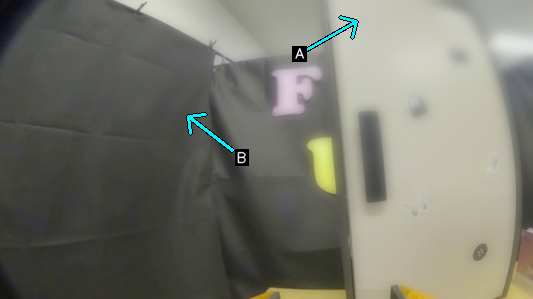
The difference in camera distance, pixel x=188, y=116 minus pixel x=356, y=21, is eighty-five centimetres.
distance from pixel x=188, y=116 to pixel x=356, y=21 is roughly one hundred two centimetres
